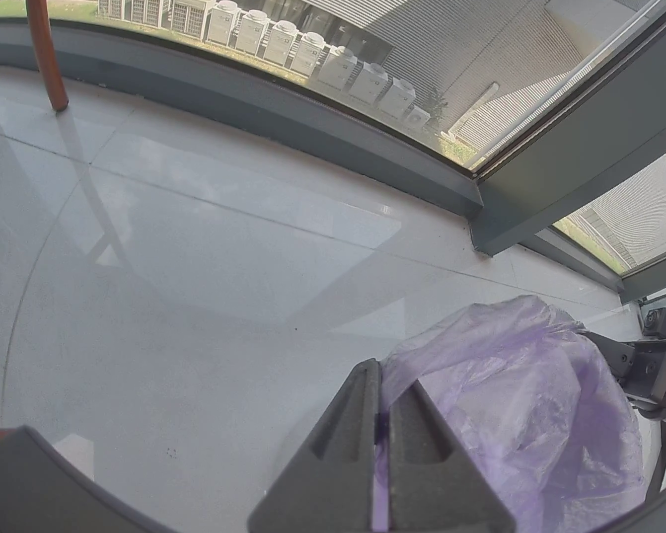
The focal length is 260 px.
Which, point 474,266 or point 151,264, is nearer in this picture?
point 151,264

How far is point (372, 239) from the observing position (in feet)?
1.25

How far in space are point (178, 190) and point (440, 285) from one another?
40.6 cm

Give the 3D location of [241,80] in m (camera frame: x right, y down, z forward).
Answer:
(-0.148, -0.271, 0.324)

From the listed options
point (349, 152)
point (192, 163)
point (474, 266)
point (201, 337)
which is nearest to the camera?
point (201, 337)

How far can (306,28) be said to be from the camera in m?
0.28

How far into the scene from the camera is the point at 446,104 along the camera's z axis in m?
0.36

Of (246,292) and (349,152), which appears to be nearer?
(246,292)

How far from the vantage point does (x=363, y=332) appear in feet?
1.06

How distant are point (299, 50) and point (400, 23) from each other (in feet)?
0.51

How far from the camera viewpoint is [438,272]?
0.42 m

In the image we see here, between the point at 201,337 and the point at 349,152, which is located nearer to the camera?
the point at 201,337

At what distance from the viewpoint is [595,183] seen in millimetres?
245

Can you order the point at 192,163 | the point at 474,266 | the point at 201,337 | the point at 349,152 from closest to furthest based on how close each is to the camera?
1. the point at 201,337
2. the point at 192,163
3. the point at 349,152
4. the point at 474,266

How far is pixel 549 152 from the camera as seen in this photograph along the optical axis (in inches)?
12.25

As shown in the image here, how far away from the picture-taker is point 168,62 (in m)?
0.28

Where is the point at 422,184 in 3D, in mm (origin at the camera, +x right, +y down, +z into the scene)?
(160, -147, 430)

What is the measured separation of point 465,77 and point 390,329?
0.41 m

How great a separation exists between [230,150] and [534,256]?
0.77 metres

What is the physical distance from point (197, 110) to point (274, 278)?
0.885 feet

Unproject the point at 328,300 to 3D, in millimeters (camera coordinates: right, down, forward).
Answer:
(-6, 42, 320)

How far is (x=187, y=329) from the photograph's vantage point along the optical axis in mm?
246

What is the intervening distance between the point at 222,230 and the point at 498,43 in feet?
1.55
